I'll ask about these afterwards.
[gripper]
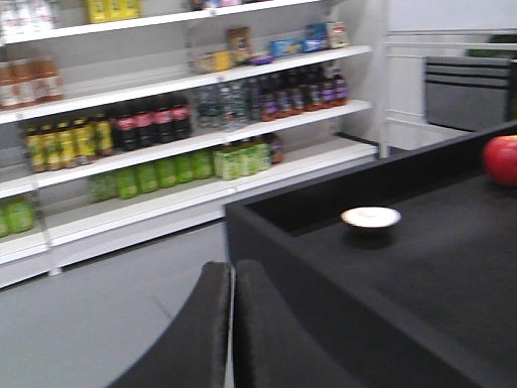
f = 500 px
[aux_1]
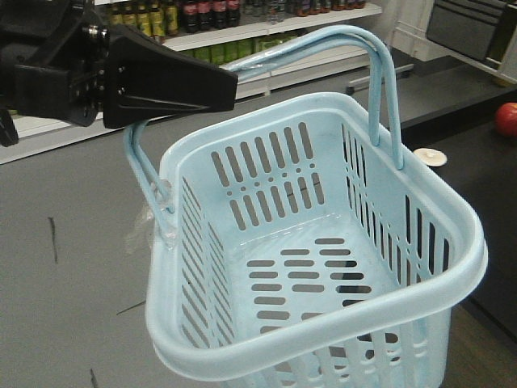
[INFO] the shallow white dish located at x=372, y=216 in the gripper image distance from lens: 0.8 metres
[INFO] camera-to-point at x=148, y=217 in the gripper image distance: 2.3 metres
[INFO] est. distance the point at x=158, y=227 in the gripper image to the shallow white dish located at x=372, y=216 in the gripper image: 1.7 metres
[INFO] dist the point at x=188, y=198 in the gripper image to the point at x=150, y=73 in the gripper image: 0.7 metres
